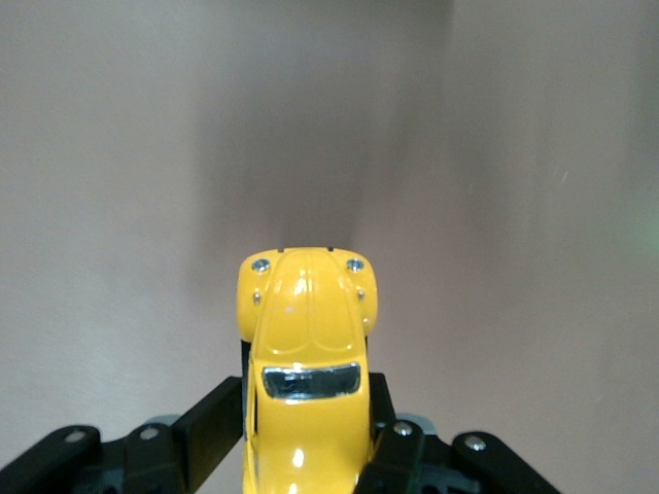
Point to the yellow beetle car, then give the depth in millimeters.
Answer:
(306, 371), 118 millimeters

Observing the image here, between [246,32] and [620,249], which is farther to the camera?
[620,249]

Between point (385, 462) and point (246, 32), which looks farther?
point (246, 32)

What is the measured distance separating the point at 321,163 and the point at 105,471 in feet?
0.714

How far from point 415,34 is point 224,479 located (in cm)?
34.3

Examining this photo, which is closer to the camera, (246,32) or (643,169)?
(246,32)

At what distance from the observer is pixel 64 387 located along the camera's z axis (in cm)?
23.9

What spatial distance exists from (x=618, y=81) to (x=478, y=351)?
269mm

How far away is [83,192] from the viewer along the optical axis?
236 mm

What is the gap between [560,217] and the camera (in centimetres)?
34.0

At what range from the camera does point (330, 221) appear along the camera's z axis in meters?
0.281

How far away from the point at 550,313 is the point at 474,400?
0.333 ft

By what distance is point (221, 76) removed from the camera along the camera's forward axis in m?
0.255

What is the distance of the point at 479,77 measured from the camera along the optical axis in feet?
1.015

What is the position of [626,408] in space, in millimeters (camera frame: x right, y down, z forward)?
(280, 152, 375)

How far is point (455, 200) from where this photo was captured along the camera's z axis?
0.309m

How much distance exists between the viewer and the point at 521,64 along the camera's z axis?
12.58 inches

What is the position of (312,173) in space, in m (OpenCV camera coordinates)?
(-0.013, -0.052, 0.276)
